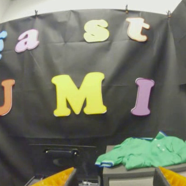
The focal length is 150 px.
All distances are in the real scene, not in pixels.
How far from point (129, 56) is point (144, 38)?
21.8 cm

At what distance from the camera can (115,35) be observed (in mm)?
1048

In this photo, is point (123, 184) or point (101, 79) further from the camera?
point (101, 79)

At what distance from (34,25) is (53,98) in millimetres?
778

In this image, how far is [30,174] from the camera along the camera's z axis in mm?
980

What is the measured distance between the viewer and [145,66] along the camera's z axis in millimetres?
996

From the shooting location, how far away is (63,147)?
2.219ft

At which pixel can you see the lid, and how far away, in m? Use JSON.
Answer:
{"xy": [61, 156], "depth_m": 0.664}

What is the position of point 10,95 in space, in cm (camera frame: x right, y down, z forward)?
(-64.6, 0.3, 104.7)

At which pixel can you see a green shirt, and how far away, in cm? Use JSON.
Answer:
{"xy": [153, 152], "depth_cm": 44.8}

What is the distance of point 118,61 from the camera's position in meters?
1.003

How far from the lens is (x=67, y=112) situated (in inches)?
39.14

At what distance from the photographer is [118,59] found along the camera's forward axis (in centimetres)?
100.7

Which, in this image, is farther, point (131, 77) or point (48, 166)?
point (131, 77)

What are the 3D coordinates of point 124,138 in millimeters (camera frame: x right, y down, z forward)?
(209, 353, 967)

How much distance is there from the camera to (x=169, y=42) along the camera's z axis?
1.007 m

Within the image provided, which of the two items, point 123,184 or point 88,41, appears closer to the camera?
point 123,184

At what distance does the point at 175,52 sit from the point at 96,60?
600 millimetres

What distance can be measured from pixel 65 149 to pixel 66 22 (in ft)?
3.507
